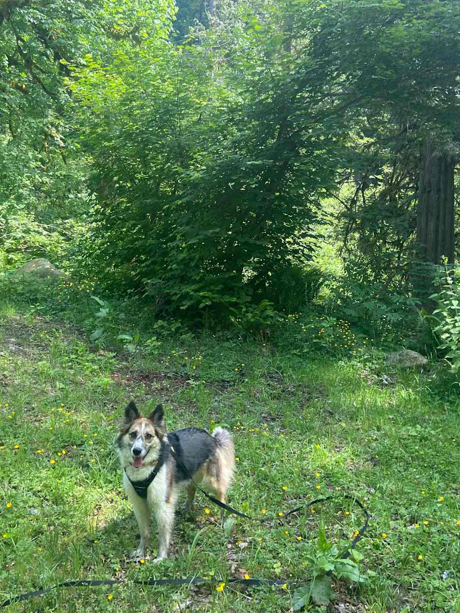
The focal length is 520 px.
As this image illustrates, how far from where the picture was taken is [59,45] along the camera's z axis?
15.8 meters

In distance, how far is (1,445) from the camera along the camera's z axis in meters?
4.73

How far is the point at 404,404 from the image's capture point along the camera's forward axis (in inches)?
254

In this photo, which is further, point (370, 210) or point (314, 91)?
point (370, 210)

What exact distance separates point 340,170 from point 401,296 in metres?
2.60

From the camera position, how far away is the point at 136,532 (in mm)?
3860

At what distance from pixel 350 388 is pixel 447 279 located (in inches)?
88.8

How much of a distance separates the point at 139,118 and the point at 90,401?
18.6 feet

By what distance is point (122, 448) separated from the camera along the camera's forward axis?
3.53 meters

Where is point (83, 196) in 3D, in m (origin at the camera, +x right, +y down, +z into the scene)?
(-4.69, -3.49, 16.30)

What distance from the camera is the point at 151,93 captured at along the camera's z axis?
368 inches

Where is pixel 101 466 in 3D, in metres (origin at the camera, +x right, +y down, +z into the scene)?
(-1.15, 1.44, 4.53)

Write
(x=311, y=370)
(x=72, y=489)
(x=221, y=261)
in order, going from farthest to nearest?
(x=221, y=261), (x=311, y=370), (x=72, y=489)

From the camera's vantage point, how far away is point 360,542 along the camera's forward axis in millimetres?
3680

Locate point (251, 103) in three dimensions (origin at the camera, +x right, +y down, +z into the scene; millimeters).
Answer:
(334, -3285, 8507)

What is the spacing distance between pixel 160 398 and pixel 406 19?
20.6 feet

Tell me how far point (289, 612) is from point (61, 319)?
7235 mm

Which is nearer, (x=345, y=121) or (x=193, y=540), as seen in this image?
(x=193, y=540)

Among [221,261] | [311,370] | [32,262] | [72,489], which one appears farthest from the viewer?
[32,262]

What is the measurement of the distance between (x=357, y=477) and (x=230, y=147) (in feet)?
19.0

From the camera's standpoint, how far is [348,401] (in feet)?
21.2

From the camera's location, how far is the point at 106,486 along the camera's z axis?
4319 mm

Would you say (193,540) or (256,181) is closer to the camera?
(193,540)
